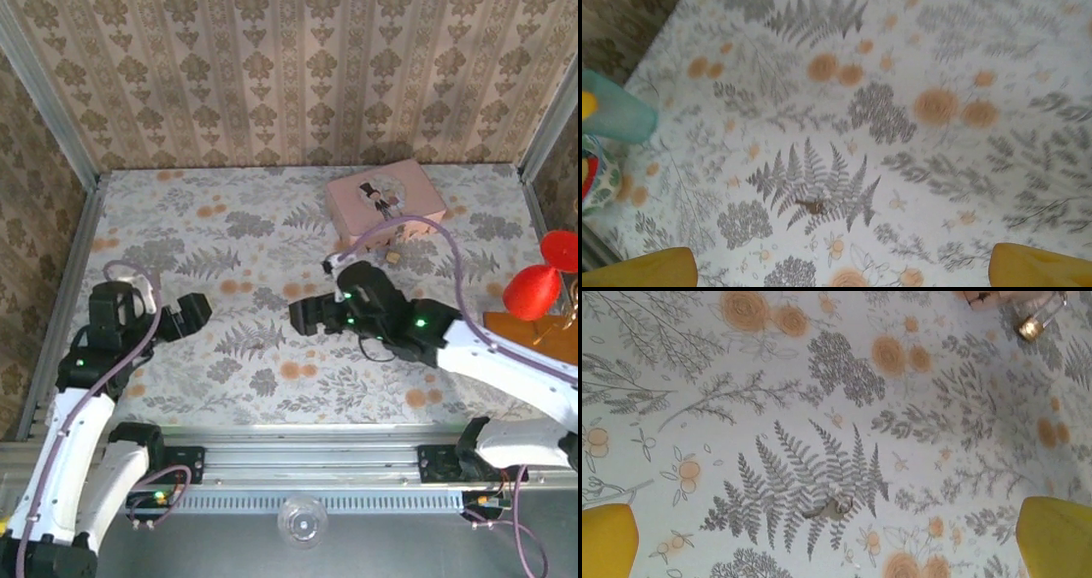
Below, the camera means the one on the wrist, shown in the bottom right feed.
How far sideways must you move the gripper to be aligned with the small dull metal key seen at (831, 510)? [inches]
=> 0.3 inches right
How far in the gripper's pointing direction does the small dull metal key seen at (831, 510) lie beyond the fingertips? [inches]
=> 6.0 inches
